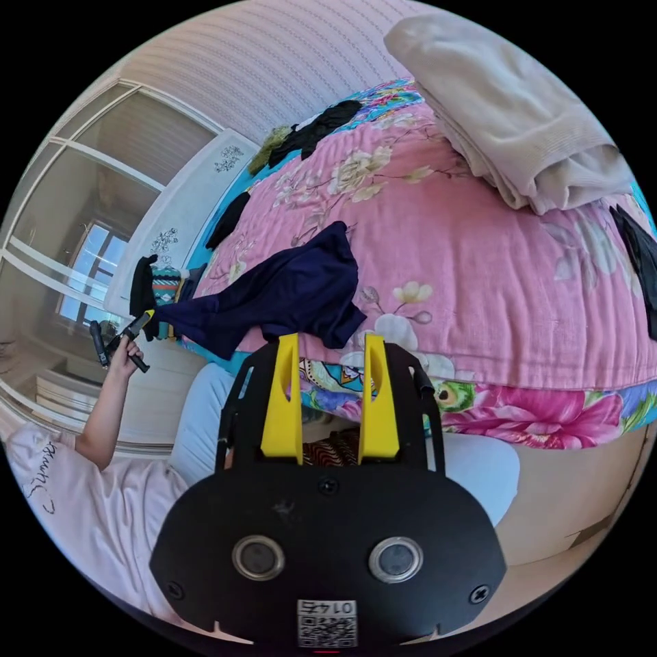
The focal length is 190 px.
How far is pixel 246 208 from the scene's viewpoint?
2.393 ft

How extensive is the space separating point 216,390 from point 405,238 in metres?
0.571

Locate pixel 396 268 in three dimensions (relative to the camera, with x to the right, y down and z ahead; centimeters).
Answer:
(8.6, -8.7, 23.2)

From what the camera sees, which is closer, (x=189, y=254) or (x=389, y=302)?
(x=389, y=302)

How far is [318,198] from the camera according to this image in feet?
1.380

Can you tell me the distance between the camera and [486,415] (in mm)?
167

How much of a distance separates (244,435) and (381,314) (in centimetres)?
20.3

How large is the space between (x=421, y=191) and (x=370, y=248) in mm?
135

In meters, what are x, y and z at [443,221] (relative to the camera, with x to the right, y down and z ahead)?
(0.153, -0.156, 0.208)

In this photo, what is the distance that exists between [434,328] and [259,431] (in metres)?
0.195

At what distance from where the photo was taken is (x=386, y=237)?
0.835 ft

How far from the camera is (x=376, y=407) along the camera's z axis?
0.240ft

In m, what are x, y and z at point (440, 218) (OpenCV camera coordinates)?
(0.151, -0.162, 0.210)

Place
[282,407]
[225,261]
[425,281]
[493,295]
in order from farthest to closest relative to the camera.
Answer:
[225,261] → [425,281] → [493,295] → [282,407]

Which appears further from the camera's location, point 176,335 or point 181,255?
point 181,255

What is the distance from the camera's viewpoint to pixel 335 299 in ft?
0.866

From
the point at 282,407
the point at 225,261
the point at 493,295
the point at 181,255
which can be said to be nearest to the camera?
the point at 282,407

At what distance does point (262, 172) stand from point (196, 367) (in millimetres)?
1590

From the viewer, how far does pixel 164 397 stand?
3.840 ft

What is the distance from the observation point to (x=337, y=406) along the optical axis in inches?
12.38

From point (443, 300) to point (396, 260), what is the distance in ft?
0.277

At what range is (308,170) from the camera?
1.640ft

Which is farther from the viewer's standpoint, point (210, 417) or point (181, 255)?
point (181, 255)
